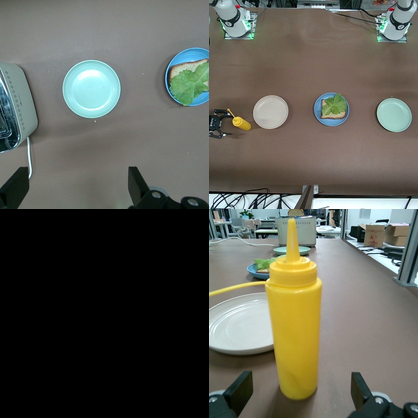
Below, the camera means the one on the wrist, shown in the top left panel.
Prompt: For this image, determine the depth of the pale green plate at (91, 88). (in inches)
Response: 23.3 in.

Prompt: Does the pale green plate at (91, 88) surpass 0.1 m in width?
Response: Yes.

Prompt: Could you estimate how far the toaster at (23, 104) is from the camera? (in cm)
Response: 49.9 cm.

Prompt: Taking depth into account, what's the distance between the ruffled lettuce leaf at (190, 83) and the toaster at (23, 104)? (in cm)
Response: 54.3 cm.

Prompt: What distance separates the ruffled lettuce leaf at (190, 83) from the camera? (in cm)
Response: 55.9 cm.

